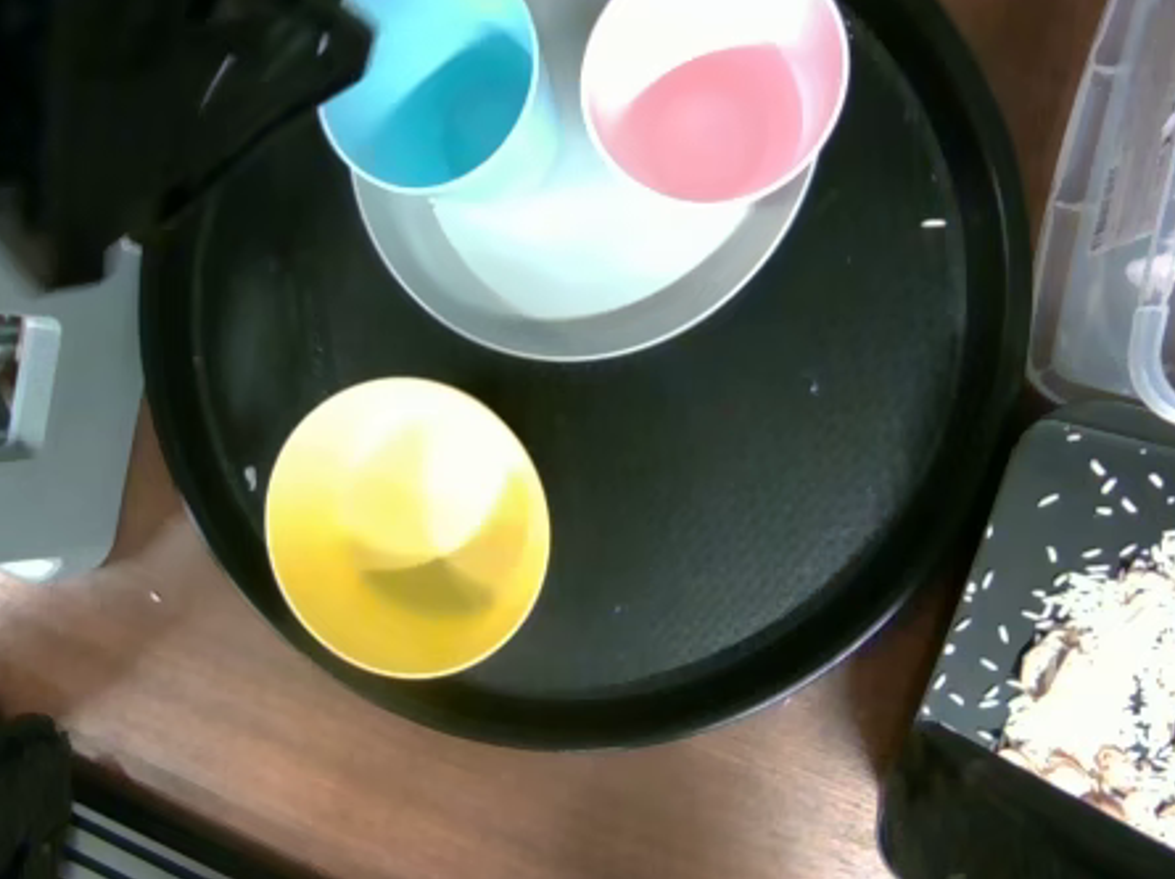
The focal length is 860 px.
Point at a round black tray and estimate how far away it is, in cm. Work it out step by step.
Position in the image: (764, 452)
Edge pixels: (194, 512), (1028, 280)
Apparent size = √((1028 − 194)² + (512 − 280)²) = 866 px
Actual size ≈ 35.8 cm
Depth = focal length × actual size / apparent size = 860 × 35.8 / 866 = 35.6 cm
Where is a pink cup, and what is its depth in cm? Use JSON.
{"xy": [719, 51], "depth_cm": 32.8}
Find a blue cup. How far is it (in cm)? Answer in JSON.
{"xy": [442, 125], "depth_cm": 34.9}
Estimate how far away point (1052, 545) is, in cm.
31.9
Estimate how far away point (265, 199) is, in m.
0.398
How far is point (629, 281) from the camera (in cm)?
35.4
